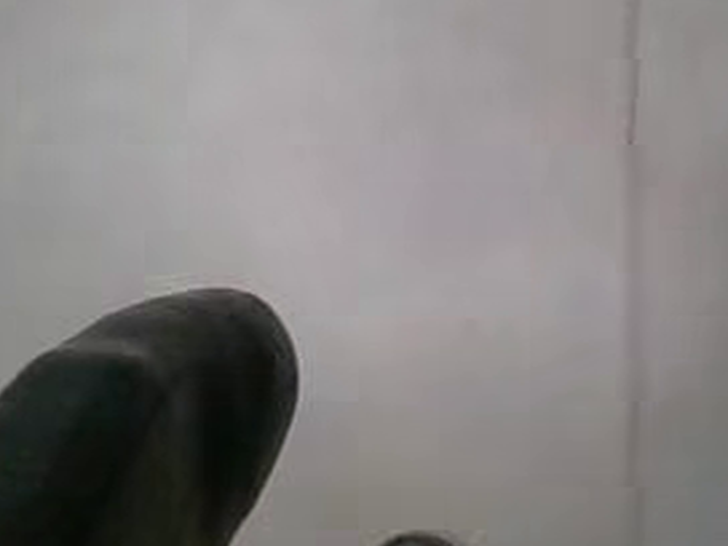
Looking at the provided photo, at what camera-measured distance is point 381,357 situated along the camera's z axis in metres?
0.654

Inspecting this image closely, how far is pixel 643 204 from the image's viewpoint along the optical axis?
641 mm

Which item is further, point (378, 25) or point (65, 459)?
point (378, 25)

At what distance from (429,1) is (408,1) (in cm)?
1.3

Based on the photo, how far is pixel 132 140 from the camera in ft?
2.225

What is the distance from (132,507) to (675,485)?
60.1 cm

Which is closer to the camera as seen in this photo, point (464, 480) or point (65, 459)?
point (65, 459)

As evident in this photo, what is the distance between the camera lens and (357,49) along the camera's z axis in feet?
2.188

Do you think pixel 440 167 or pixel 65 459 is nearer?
pixel 65 459

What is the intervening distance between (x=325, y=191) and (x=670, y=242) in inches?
8.29

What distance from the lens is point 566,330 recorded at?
2.107 ft

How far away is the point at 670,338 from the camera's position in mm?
635

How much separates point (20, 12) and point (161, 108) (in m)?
0.105

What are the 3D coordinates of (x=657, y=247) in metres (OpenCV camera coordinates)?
(0.177, -0.015, 0.639)

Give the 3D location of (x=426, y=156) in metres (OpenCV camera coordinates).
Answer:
(0.039, -0.071, 0.658)

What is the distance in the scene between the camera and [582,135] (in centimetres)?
64.8

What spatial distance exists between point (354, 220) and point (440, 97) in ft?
0.298

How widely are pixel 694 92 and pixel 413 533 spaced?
0.315 m

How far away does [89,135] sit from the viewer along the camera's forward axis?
2.235 ft

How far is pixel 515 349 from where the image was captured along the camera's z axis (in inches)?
25.39

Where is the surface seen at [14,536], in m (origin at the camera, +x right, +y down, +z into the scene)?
(-0.019, 0.015, 0.065)
